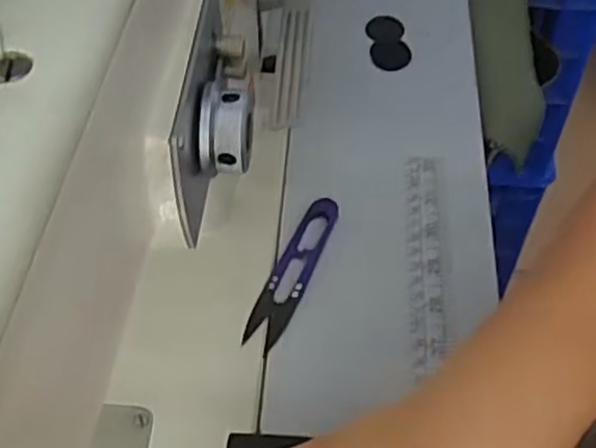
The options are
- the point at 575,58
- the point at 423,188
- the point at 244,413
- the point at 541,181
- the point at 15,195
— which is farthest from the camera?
the point at 541,181

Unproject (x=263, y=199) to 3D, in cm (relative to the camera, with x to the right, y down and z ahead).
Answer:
(-2.2, -1.6, 47.9)

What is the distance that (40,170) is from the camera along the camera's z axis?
179mm

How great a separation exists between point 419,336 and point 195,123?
0.182 meters

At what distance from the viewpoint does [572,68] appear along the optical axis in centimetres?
78.2

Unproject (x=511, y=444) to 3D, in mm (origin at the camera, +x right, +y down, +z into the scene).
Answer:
(73, 75, 258)

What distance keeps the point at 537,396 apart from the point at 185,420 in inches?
7.30

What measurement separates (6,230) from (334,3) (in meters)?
0.471

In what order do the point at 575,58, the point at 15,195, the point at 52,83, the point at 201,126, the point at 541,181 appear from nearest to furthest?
the point at 15,195
the point at 52,83
the point at 201,126
the point at 575,58
the point at 541,181

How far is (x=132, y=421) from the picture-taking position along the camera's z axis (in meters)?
0.374

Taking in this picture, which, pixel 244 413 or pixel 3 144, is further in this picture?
pixel 244 413

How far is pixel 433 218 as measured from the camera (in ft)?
1.490

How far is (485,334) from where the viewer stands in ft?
0.959

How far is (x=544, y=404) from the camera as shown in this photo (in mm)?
262

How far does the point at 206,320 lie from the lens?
1.336 ft

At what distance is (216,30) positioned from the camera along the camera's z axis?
1.089ft

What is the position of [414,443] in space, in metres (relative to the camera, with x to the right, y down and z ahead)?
(0.041, 0.076, 0.263)

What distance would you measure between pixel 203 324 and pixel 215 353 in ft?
0.059

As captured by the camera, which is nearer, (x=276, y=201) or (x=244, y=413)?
(x=244, y=413)

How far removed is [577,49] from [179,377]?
571 mm

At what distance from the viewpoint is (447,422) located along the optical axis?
0.263 metres

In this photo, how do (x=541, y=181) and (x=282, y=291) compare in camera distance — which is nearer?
(x=282, y=291)
